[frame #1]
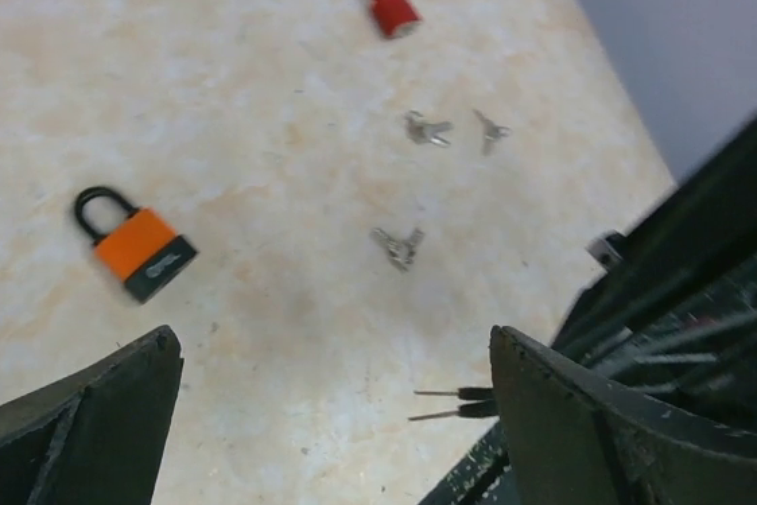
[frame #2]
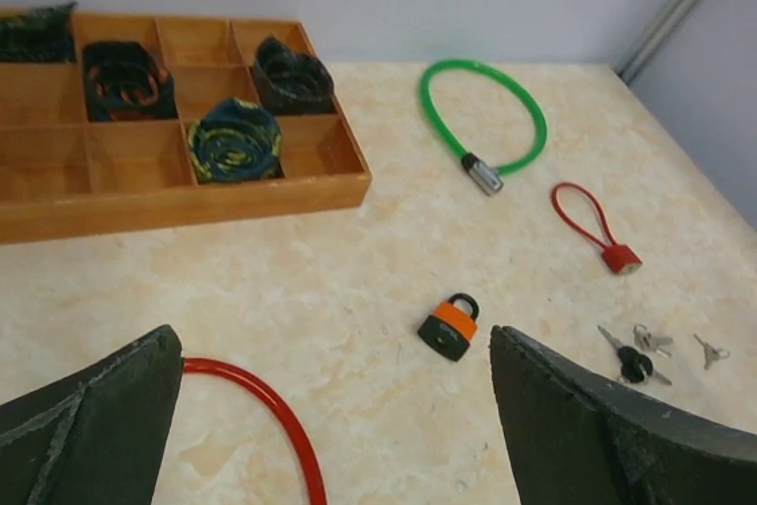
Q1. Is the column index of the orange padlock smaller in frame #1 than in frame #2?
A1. yes

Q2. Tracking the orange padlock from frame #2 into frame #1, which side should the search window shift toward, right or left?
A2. left

